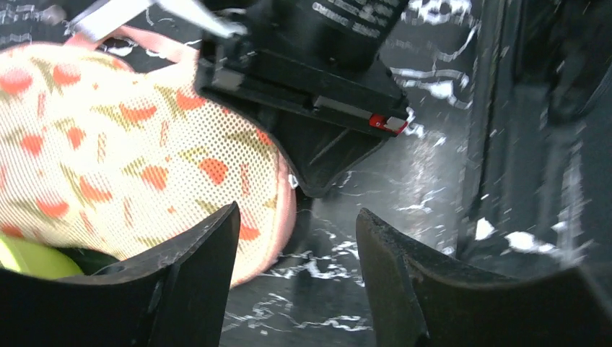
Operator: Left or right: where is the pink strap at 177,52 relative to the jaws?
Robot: Left
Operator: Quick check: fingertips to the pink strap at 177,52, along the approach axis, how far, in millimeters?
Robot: 206 mm
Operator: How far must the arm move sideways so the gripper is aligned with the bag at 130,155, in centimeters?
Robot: Left: 12.5 cm
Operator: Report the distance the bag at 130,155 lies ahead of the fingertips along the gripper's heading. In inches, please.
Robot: 3.1 in
